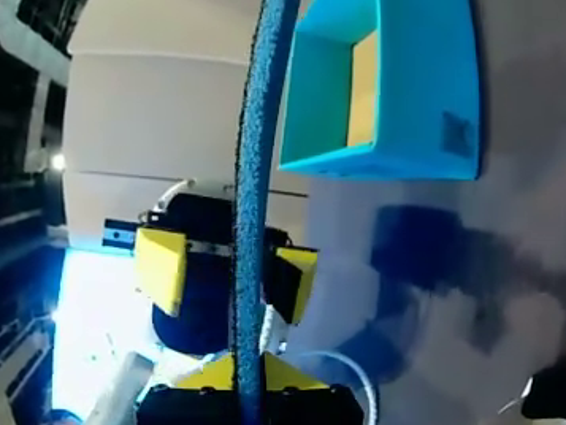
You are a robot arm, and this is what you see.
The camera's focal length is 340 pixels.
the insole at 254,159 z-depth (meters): 0.08
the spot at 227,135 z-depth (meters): 1.73
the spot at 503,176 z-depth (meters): 0.29
